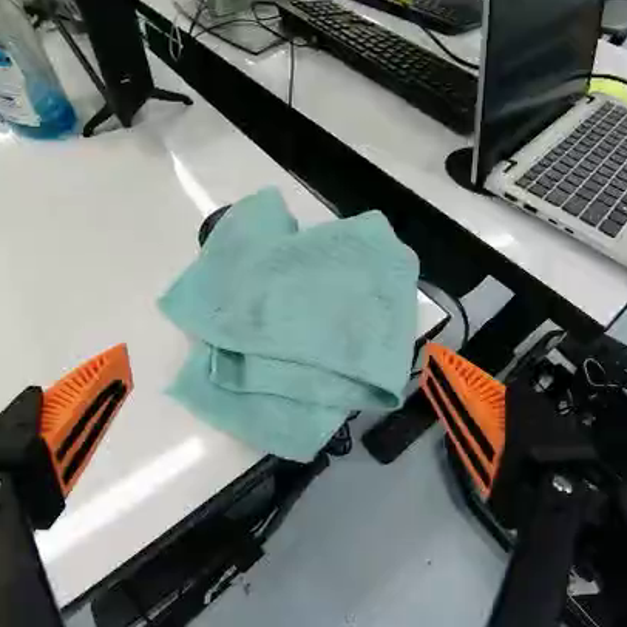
object width the green towel near column 300, row 317:
22 centimeters
